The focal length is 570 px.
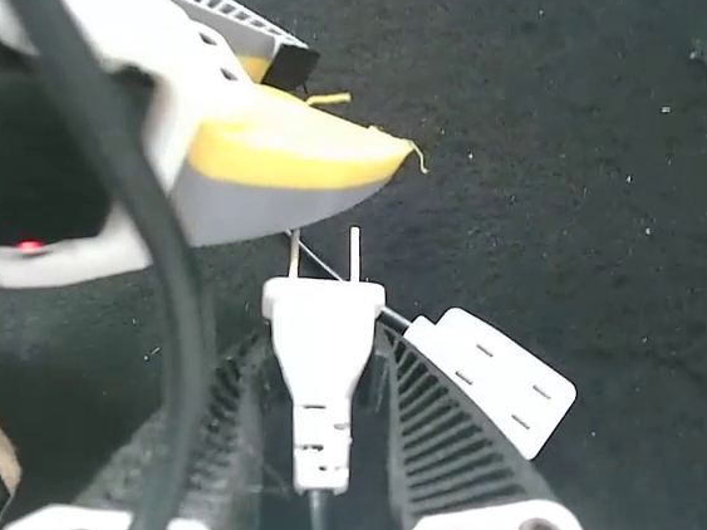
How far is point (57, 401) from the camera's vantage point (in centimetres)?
19.6

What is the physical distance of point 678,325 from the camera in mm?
213

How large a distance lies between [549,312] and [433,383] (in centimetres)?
12.0

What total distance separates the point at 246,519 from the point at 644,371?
0.169 meters

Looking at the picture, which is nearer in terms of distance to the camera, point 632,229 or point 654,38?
point 632,229

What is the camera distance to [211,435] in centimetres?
9.5

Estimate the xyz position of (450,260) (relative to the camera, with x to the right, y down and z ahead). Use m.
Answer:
(0.037, -0.002, 0.219)

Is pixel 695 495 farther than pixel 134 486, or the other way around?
pixel 695 495

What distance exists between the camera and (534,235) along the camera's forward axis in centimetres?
22.4

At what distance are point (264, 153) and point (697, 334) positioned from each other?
0.192 meters

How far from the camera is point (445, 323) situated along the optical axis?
0.196 meters

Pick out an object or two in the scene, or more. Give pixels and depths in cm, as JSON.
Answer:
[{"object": "two-prong plug", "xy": [320, 384], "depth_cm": 11.5}, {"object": "outlet socket", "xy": [495, 379], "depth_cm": 18.6}]

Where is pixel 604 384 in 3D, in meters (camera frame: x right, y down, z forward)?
(0.090, 0.043, 0.204)

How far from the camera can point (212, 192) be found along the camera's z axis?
3.38 inches

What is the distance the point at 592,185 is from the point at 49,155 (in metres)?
0.213

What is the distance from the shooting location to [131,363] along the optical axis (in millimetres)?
201

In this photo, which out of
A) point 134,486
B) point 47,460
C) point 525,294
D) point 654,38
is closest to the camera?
point 134,486

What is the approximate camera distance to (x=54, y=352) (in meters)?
0.202
